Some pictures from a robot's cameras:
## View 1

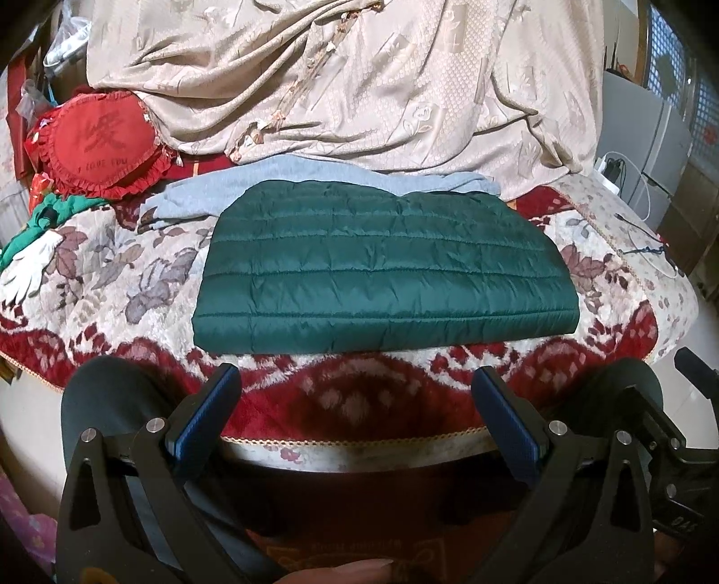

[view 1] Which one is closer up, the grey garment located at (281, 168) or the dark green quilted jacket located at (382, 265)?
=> dark green quilted jacket
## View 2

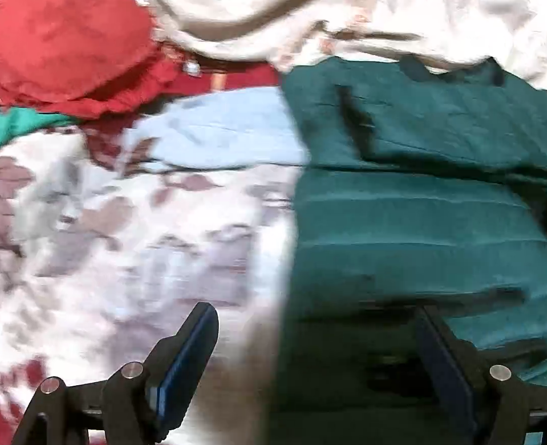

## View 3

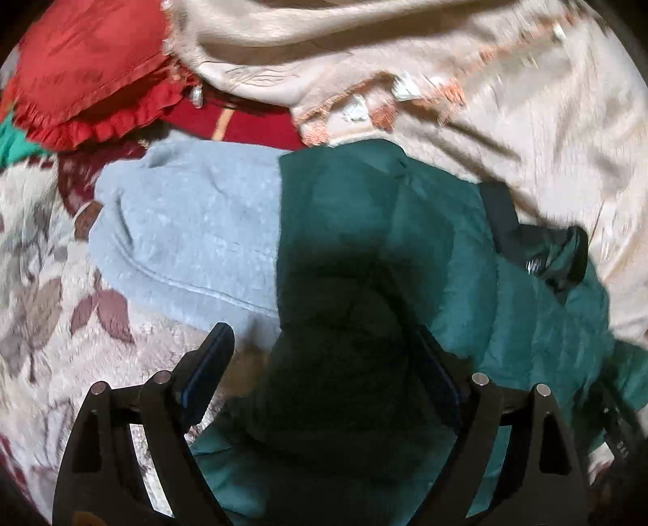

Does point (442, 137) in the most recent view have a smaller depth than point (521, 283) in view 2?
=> No.
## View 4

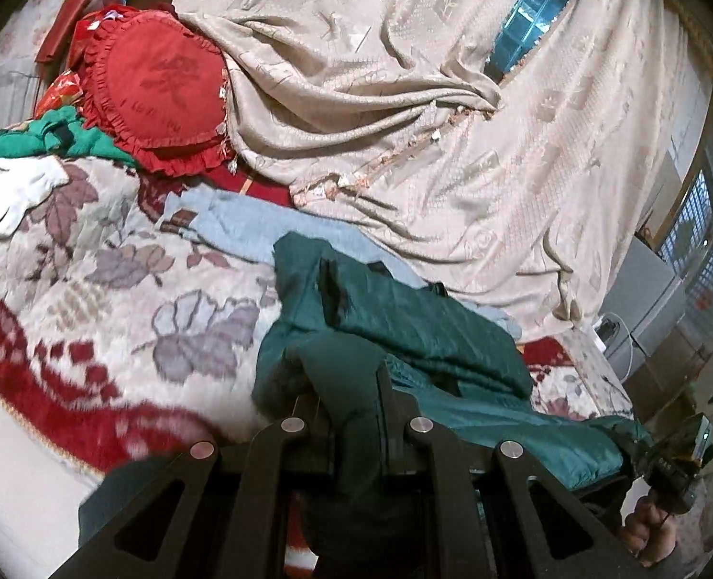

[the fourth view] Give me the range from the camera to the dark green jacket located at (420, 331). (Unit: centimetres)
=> 33.5
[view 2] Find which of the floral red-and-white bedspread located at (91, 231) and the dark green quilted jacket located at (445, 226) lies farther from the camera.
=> floral red-and-white bedspread
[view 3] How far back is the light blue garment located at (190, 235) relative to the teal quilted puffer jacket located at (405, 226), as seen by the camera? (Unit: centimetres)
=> 3.7
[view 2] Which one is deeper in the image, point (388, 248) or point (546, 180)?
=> point (546, 180)
